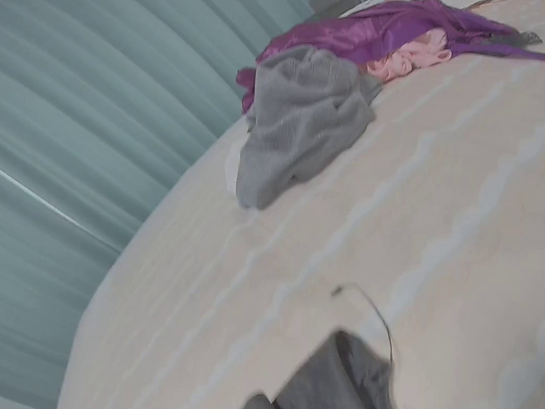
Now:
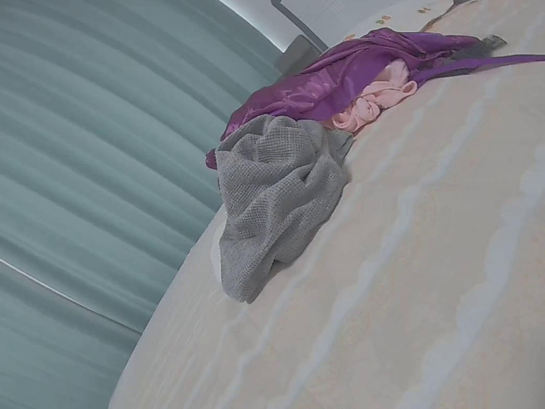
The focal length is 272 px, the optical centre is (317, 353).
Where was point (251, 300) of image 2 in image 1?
[263, 208]
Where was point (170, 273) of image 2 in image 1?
[162, 191]
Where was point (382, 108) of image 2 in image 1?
[414, 66]
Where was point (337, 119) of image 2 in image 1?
[372, 66]
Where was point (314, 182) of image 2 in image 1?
[345, 112]
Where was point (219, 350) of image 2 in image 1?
[224, 251]
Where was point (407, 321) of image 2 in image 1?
[412, 224]
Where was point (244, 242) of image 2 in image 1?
[268, 153]
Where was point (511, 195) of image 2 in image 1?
[510, 152]
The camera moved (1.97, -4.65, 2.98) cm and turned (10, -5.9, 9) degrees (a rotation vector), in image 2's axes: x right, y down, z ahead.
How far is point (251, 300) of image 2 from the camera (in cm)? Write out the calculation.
Match in image 1: (263, 208)
Lens distortion: too large to triangulate
Estimated depth ≈ 28.2 cm
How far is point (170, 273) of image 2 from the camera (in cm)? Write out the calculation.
Match in image 1: (162, 191)
Lens distortion: too large to triangulate
Estimated depth ≈ 131.2 cm
